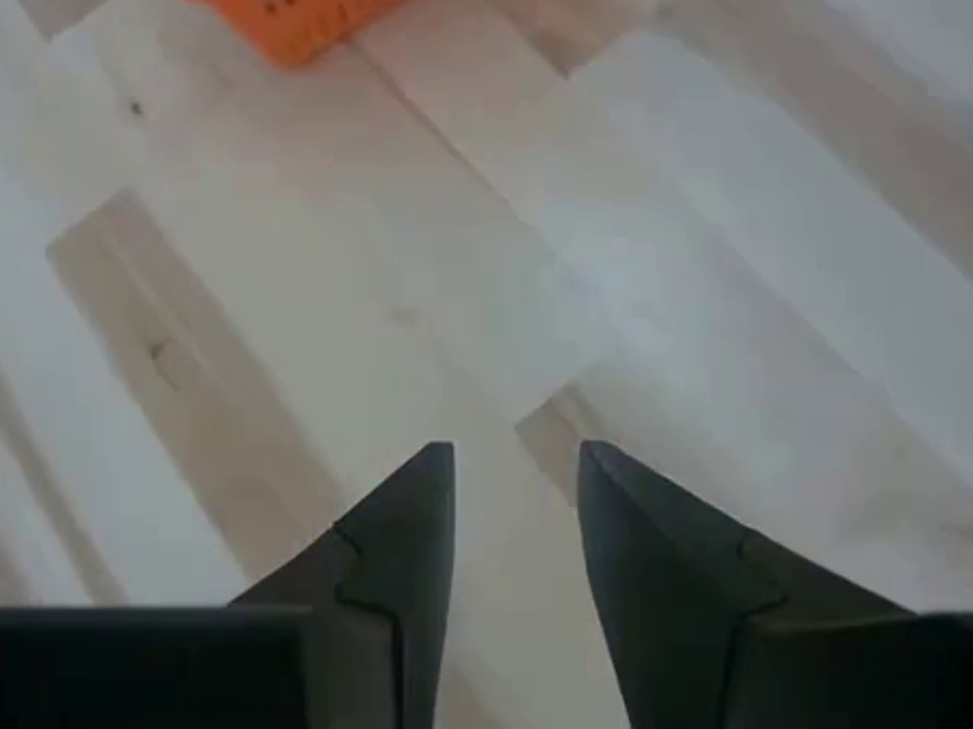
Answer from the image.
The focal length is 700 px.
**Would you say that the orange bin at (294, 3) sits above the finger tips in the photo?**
yes

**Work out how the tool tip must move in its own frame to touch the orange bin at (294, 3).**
left: 2.3 in / up: 3.2 in / forward: 5.5 in

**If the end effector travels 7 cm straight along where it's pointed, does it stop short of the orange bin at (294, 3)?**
yes

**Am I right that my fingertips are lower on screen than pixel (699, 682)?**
no

